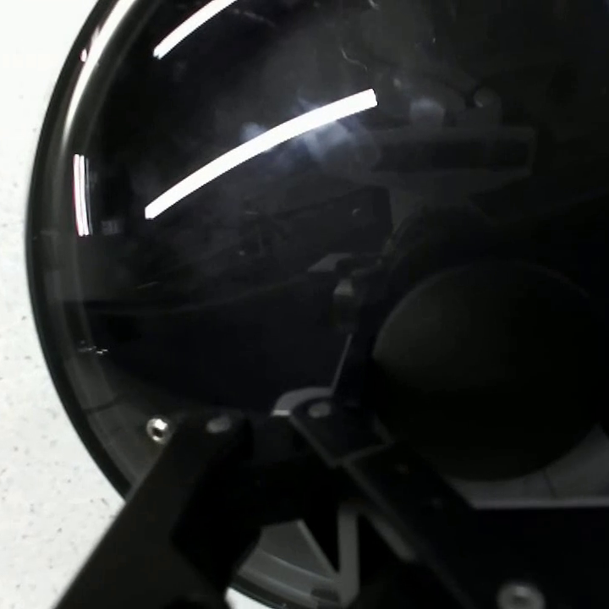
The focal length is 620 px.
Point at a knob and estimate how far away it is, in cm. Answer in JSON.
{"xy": [487, 373], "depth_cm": 14.4}
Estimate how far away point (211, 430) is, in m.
0.11
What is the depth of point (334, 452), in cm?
10.4
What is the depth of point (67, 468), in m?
0.30
